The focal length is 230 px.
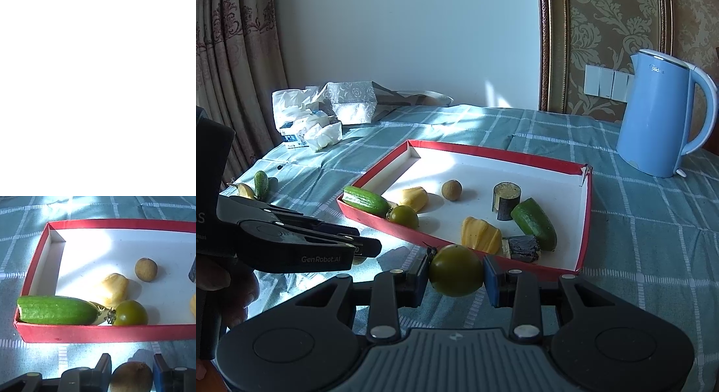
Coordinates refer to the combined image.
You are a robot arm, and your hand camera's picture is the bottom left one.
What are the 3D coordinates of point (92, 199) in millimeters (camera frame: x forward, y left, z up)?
(468, 17, 204)

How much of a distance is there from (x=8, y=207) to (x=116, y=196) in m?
0.24

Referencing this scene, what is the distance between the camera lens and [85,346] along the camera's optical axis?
0.22m

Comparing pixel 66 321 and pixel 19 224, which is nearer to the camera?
pixel 66 321

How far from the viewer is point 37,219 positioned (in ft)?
1.33

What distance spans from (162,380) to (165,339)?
0.12 metres

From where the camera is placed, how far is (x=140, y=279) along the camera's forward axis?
27.0 cm

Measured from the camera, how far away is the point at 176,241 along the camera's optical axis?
33.7 cm

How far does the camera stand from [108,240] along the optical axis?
0.34 meters

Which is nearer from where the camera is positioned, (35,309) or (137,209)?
(35,309)

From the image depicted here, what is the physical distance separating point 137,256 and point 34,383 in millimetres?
252

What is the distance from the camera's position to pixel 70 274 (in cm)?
28.7

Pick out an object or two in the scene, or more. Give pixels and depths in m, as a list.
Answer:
- brown round fruit (131,382): 0.128 m
- cucumber (55,310): 0.207 m
- red tray (91,333): 0.201 m

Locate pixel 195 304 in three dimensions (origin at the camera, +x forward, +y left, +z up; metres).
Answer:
(0.225, -0.102, -0.011)

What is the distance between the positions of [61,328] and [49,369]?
42 mm

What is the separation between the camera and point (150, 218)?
0.41 metres

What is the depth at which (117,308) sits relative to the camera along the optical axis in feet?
0.69

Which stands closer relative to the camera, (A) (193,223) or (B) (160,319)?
(B) (160,319)
